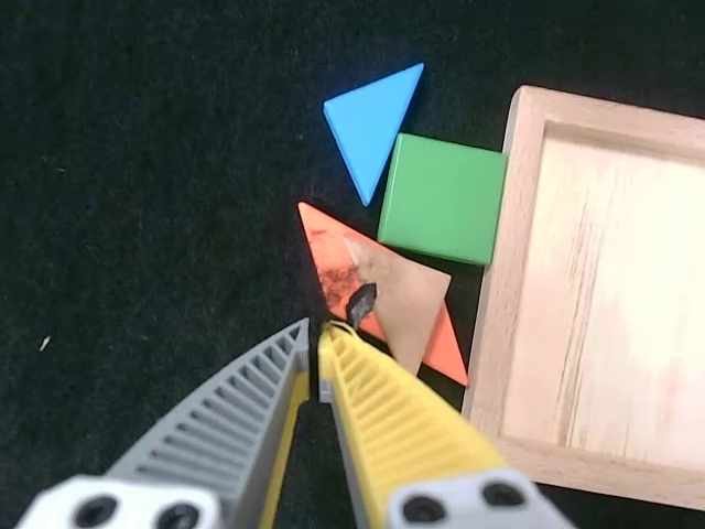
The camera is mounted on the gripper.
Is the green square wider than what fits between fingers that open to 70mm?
No.
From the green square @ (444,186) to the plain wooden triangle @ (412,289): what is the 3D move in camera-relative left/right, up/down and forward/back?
Left by 11mm, down by 31mm and back by 8mm.
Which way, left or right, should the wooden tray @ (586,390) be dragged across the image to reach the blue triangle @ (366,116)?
Left.
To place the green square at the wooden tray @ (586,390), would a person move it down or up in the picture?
Down.
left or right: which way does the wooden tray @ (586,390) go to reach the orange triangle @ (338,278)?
Left.
